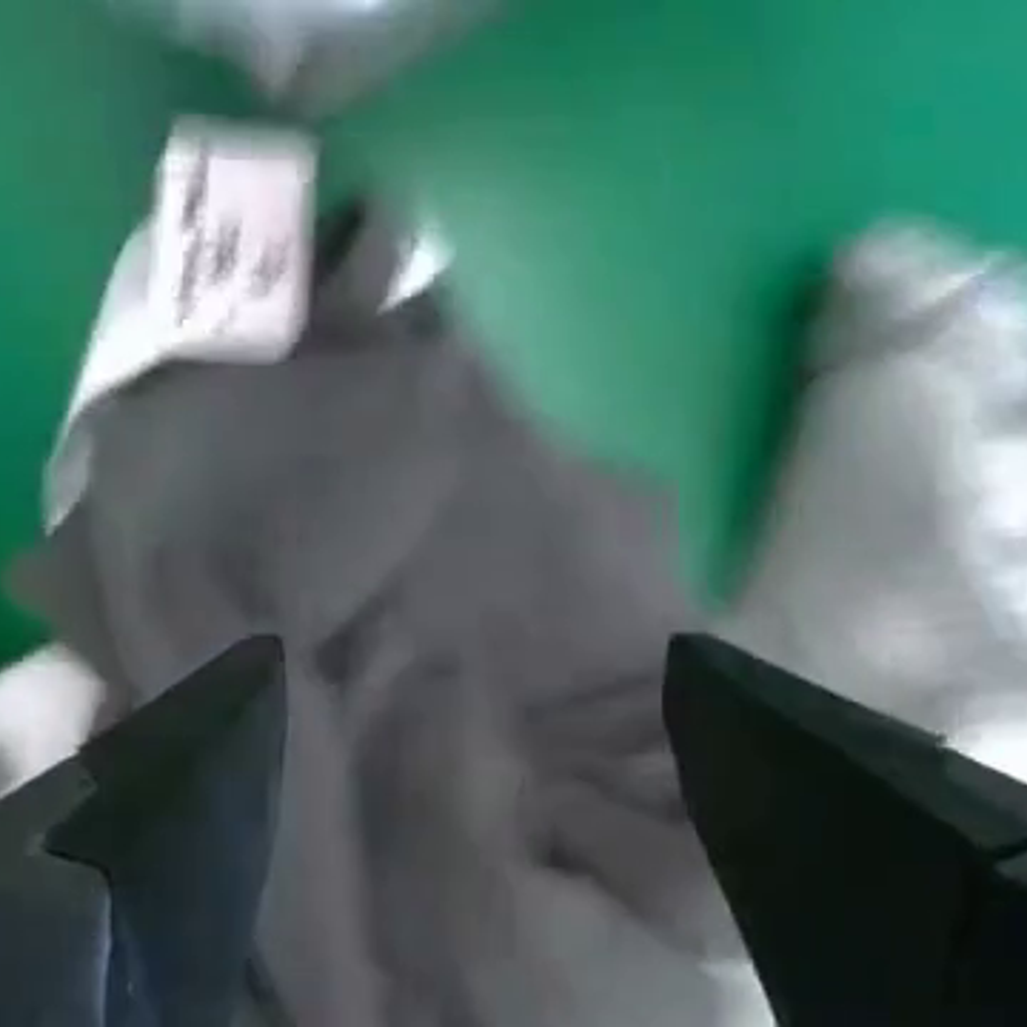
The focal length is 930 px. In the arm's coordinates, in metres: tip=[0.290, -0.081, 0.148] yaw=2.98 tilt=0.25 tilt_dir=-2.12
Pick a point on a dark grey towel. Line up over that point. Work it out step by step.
Dark grey towel: pixel (389, 571)
Where the gripper would land: (401, 540)
Error right in the picture: about -0.003 m
Error up in the picture: about -0.007 m
Picture right, in the arm's axes = (cos(yaw), sin(yaw)) = (cos(2.98), sin(2.98)) = (-0.987, 0.161)
Picture up, in the arm's axes = (-sin(yaw), cos(yaw)) = (-0.161, -0.987)
Move = error right * picture right + error up * picture up = -0.003 * (-0.987, 0.161) + (-0.007) * (-0.161, -0.987) = (0.004, 0.006) m
Target = tip + move = (0.290, -0.081) + (0.004, 0.006) = (0.294, -0.075) m
Distance to move = sqrt(0.004^2 + 0.006^2) = 0.007 m
Lined up before the move (within 0.02 m)? 0.007 < 0.02, so yes
